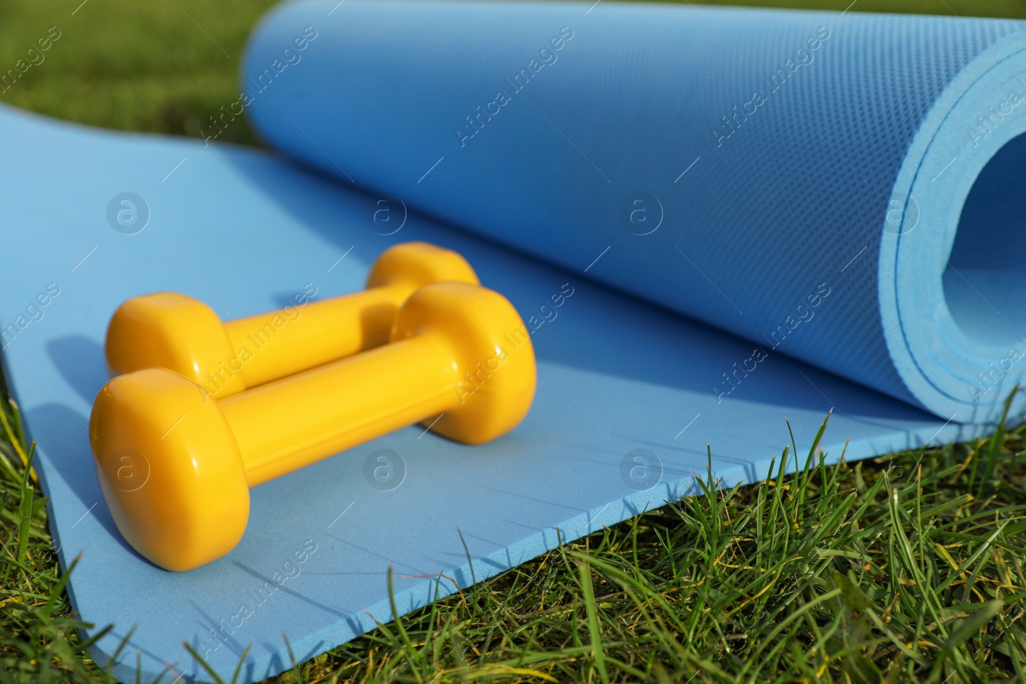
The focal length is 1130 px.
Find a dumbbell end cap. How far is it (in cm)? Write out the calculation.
Position in the image: (169, 468)
Edges: (131, 374), (208, 561)
Apparent size = sqrt((208 - 131)^2 + (561 - 374)^2) = 202 px
Real size: about 6.5 cm
Depth = focal length * real size / apparent size = 1130 * 6.5 / 202 = 36.4 cm
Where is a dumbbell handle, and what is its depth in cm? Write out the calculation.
Position in the image: (341, 405)
Edges: (238, 442), (454, 364)
Apparent size = sqrt((454 - 238)^2 + (442 - 364)^2) = 230 px
Real size: about 8.3 cm
Depth = focal length * real size / apparent size = 1130 * 8.3 / 230 = 40.8 cm
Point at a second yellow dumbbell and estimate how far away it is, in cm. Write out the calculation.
Position in the image: (272, 331)
Edges: (109, 362), (475, 279)
Apparent size = sqrt((475 - 109)^2 + (362 - 279)^2) = 375 px
Real size: about 14.9 cm
Depth = focal length * real size / apparent size = 1130 * 14.9 / 375 = 44.9 cm
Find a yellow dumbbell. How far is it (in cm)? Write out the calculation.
Position in the image: (302, 420)
Edges: (105, 492), (529, 338)
Apparent size = sqrt((529 - 105)^2 + (492 - 338)^2) = 451 px
Real size: about 15.7 cm
Depth = focal length * real size / apparent size = 1130 * 15.7 / 451 = 39.3 cm
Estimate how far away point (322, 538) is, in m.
0.40
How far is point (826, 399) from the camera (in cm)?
48.6
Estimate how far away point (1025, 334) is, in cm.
48.2
